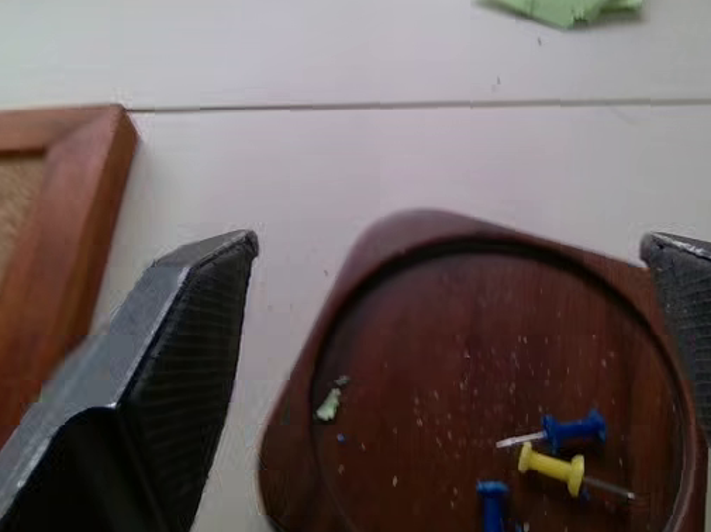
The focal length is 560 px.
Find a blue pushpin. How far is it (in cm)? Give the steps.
Location: (592, 427)
Edge pixels: (504, 439), (606, 427)
Apparent size = √((606 − 504)² + (439 − 427)²) = 103 px
Physical size ≈ 2.4 cm
Depth = focal length × physical size / apparent size = 560 × 2.4 / 103 = 13.0 cm
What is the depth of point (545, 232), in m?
0.156
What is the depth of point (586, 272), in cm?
14.9
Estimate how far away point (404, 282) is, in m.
0.148
